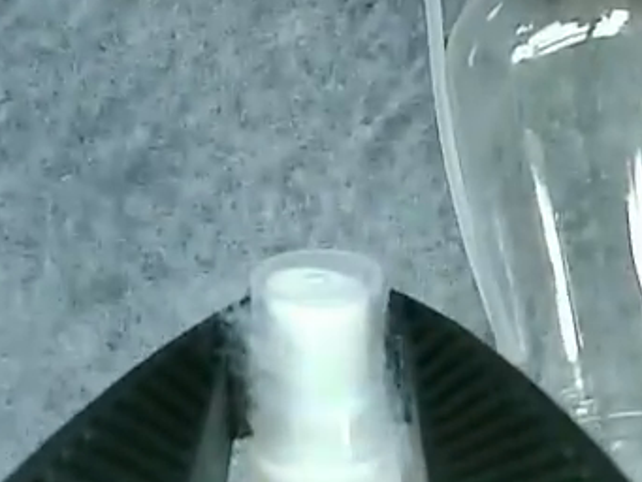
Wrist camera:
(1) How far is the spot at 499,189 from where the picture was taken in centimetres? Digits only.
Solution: 17.1
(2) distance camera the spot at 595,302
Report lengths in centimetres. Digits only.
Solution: 17.6
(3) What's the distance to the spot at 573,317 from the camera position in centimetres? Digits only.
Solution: 17.8
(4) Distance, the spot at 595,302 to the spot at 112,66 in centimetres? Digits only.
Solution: 10.9
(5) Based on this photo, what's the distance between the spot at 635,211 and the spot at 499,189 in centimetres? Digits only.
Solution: 2.7
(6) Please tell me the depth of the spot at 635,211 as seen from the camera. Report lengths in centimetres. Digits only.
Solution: 17.1
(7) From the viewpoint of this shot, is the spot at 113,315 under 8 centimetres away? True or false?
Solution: False
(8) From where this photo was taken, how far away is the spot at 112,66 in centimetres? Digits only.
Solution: 16.9
